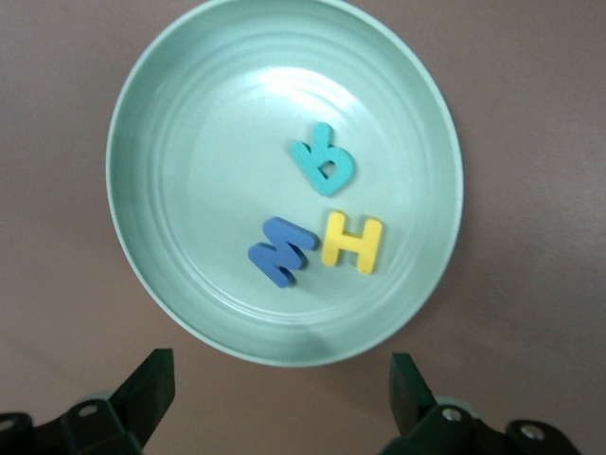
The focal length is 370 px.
real distance the spot at pixel (173, 207) to the spot at pixel (349, 122) (metres) = 0.122
real distance the spot at pixel (507, 108) to the spot at pixel (221, 33) (metres) = 0.152
real distance the spot at pixel (458, 256) to the spot at pixel (447, 101) (metres) = 0.082
the spot at pixel (507, 108) distance to camera (metres) = 0.180
